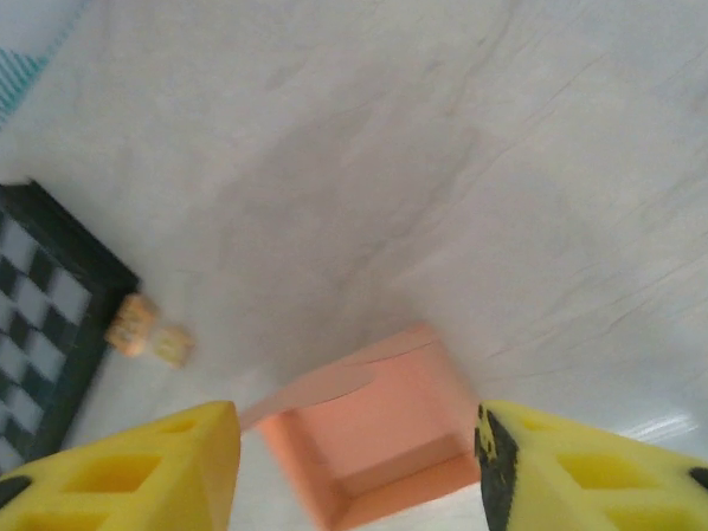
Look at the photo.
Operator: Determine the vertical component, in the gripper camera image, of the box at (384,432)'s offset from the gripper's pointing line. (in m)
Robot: Down 0.217 metres.
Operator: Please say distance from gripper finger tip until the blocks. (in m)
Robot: Roughly 0.404 metres.
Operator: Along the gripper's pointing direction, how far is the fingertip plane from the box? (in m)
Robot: Roughly 0.196 metres.
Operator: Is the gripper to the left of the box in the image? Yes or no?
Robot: Yes.
